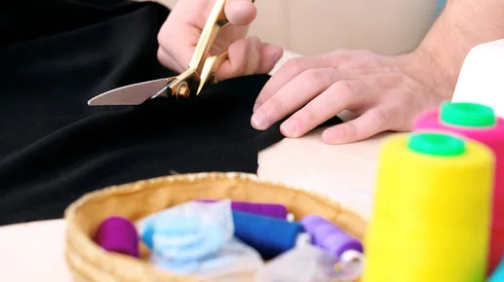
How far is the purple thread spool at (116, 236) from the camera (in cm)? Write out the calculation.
Endpoints: (93, 238), (138, 238)
Actual size ≈ 2.5 cm
Size in pixels = 138 - 93 = 45 px
Focal length ≈ 1550 px
Distance = focal length · actual size / size in pixels = 1550 · 2.5 / 45 = 86.1 cm
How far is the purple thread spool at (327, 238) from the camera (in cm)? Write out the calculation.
Endpoints: (304, 216), (361, 252)
Actual size ≈ 3.7 cm
Size in pixels = √((361 - 304)² + (252 - 216)²) = 67 px
Distance = focal length · actual size / size in pixels = 1550 · 3.7 / 67 = 85.6 cm
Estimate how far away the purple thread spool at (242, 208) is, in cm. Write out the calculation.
Endpoints: (196, 200), (287, 216)
Actual size ≈ 5.4 cm
Size in pixels = √((287 - 196)² + (216 - 200)²) = 92 px
Distance = focal length · actual size / size in pixels = 1550 · 5.4 / 92 = 91.0 cm
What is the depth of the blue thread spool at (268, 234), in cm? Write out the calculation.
Endpoints: (232, 216), (303, 229)
Actual size ≈ 4.1 cm
Size in pixels = √((303 - 232)² + (229 - 216)²) = 72 px
Distance = focal length · actual size / size in pixels = 1550 · 4.1 / 72 = 88.3 cm
